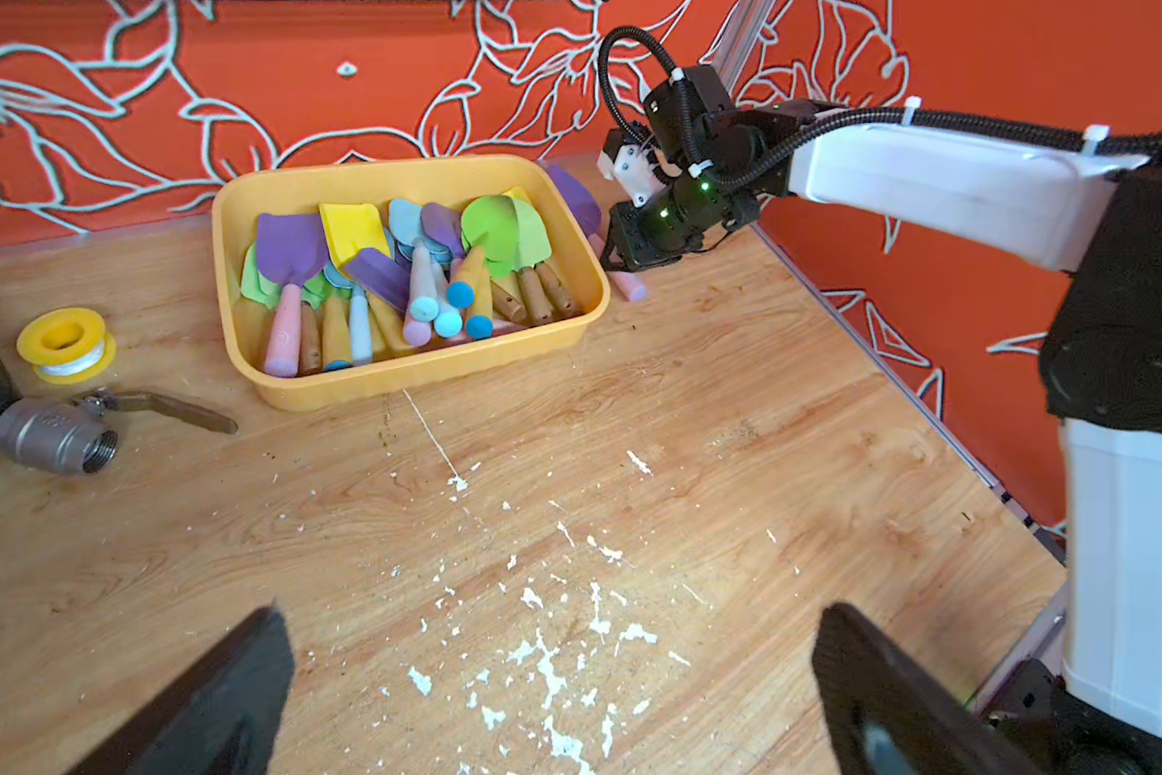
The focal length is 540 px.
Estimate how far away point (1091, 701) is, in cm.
34.1
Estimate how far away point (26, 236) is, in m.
0.534
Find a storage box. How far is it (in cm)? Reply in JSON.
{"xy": [423, 180], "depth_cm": 61.8}
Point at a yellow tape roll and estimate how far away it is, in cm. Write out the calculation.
Location: (68, 345)
Edges: (49, 312), (83, 381)
Size in the image = √((83 - 49)² + (381 - 312)²) = 77 px
True size ≈ 6.3 cm
Distance from the camera = focal length · true size / size in the image = 540 · 6.3 / 77 = 44.2 cm
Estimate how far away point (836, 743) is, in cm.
8.9
